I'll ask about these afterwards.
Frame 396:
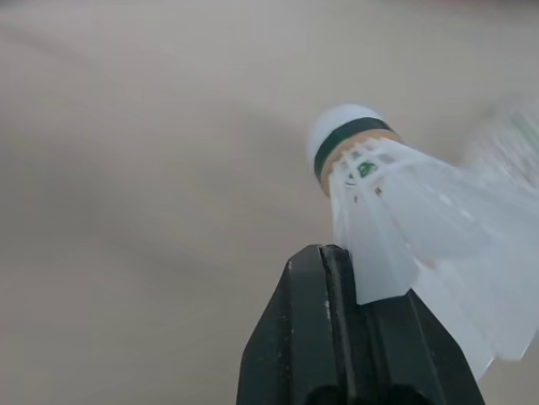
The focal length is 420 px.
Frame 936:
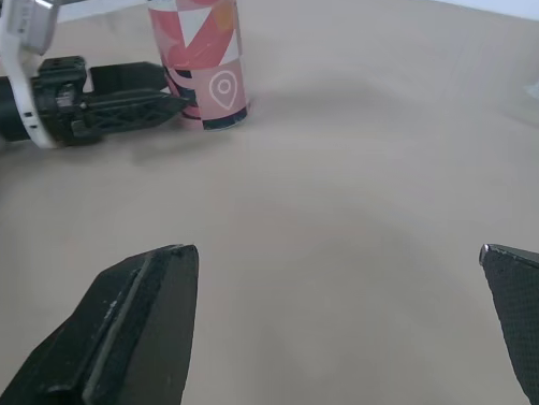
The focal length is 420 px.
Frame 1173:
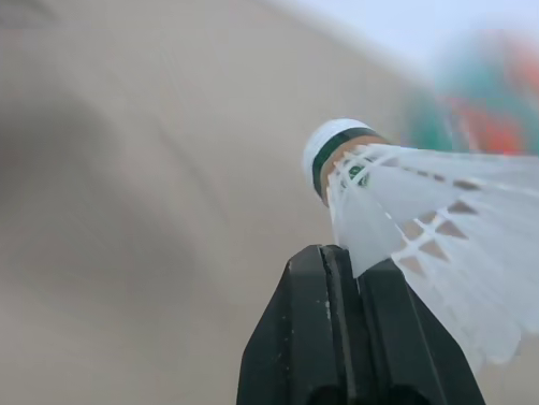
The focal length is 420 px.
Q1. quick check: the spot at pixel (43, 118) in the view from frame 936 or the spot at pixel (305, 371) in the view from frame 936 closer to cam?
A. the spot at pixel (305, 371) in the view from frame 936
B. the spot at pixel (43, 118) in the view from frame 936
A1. A

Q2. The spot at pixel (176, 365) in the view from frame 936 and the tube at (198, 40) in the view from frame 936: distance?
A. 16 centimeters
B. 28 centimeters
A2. B

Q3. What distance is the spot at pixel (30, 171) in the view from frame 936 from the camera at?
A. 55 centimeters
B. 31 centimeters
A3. B

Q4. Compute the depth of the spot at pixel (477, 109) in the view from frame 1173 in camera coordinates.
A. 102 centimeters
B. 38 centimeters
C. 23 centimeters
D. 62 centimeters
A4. B

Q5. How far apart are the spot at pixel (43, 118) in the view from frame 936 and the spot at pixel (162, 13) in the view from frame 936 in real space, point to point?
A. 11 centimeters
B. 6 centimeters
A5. A

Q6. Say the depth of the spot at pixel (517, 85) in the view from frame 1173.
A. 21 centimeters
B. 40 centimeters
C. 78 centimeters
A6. B

